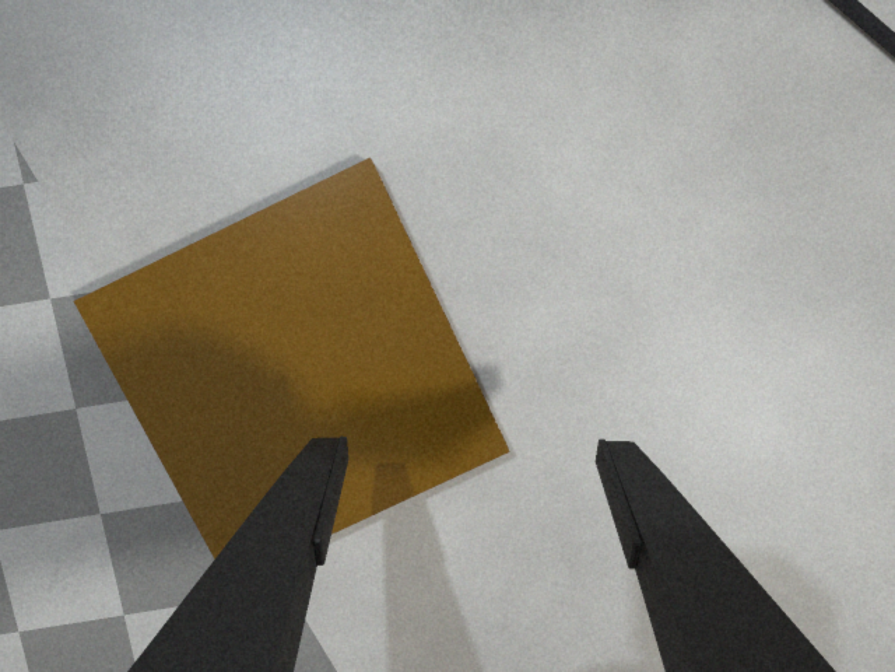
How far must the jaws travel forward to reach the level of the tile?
0.034 m.
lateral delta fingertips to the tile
My estimate is 0.046 m left.
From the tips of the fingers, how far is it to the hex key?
The gap is 0.153 m.
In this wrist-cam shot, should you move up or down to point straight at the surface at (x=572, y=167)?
Shift up.
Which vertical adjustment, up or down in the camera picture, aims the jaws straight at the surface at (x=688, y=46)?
It's up.
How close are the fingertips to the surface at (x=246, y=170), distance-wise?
Around 0.097 m, I'd say.
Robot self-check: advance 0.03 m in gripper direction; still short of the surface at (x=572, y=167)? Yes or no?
Yes
